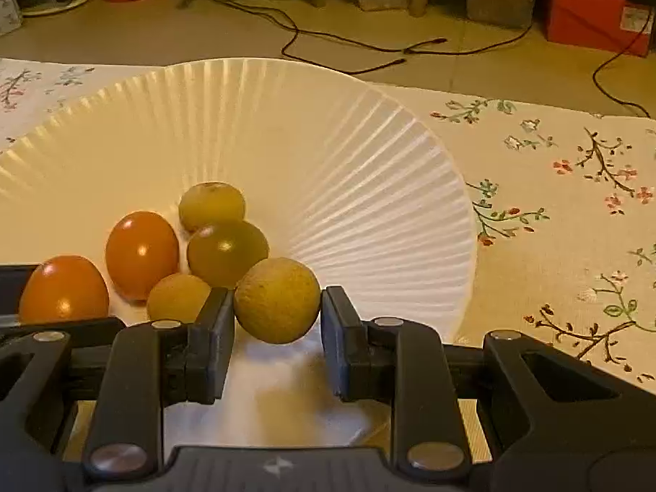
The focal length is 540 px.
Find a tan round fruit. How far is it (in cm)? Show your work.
Location: (278, 300)
Endpoints: (266, 343), (287, 258)
Apparent size = √((287 − 266)² + (343 − 258)²) = 88 px
Actual size ≈ 2.4 cm
Distance = focal length × actual size / apparent size = 540 × 2.4 / 88 = 14.7 cm
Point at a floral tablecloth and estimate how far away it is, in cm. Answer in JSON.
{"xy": [641, 205], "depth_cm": 21.2}
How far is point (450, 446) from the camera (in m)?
0.06
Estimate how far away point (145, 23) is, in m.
1.22
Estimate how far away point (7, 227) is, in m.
0.22
